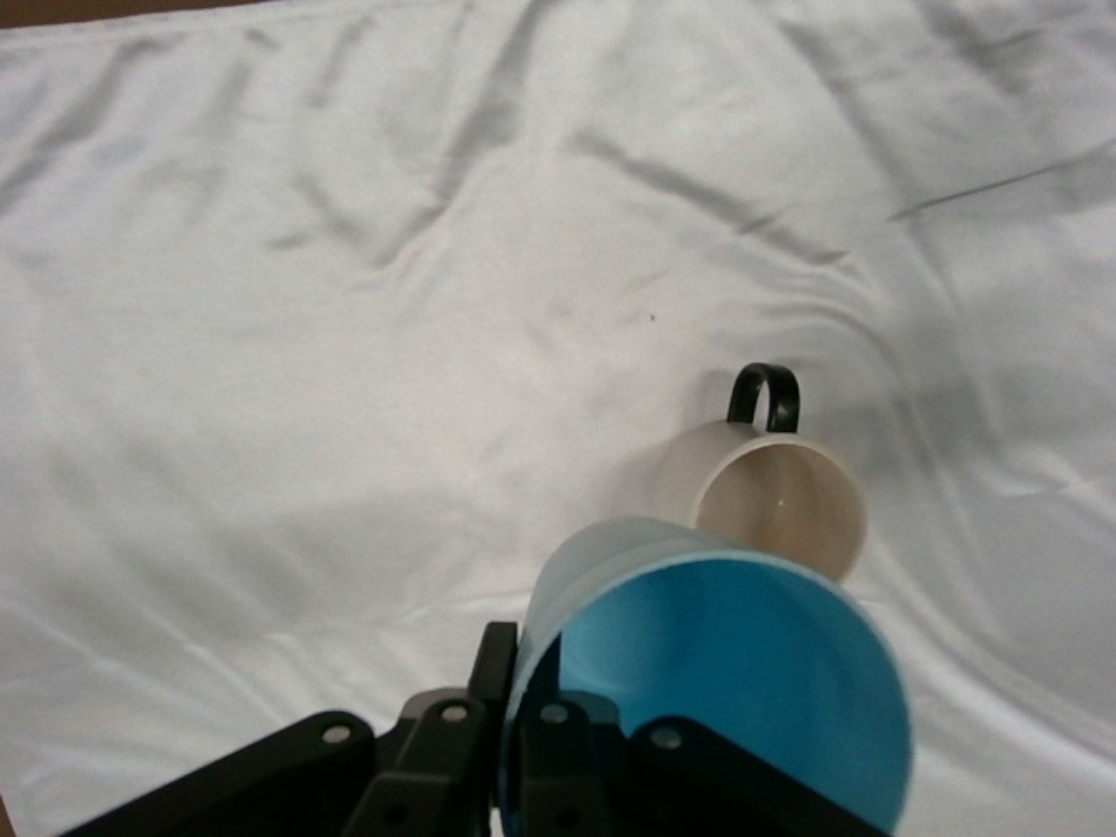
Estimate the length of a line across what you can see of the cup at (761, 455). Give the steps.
Real span ≈ 9.8 cm
Opposite edges: (690, 430), (861, 492)
Span in the image = √((861 - 690)² + (492 - 430)²) = 182 px
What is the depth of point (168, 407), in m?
0.38
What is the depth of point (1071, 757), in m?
0.47
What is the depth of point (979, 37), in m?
0.39
